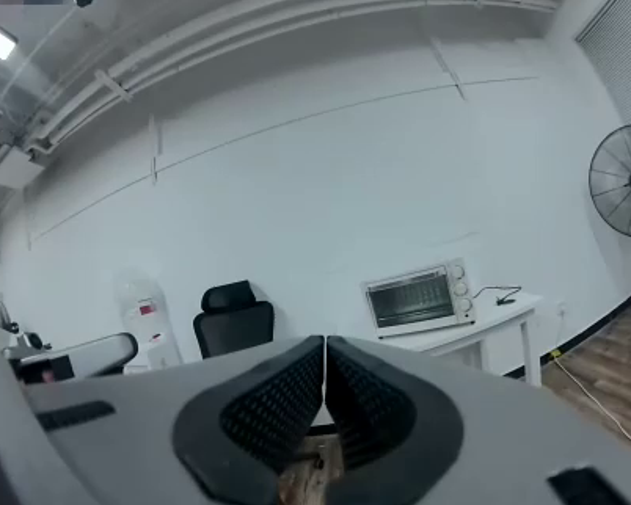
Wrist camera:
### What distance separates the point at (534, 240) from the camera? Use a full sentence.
The distance from the camera to the point at (534, 240) is 125 cm.

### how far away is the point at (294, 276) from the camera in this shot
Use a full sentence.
Measured from the camera, the point at (294, 276) is 149 cm away.

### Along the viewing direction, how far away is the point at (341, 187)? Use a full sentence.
The distance from the camera to the point at (341, 187) comes out to 147 cm.

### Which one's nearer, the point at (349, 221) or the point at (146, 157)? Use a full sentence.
Of the point at (349, 221) and the point at (146, 157), the shallower in depth is the point at (349, 221).

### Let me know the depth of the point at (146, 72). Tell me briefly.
The scene depth at the point at (146, 72) is 128 cm.

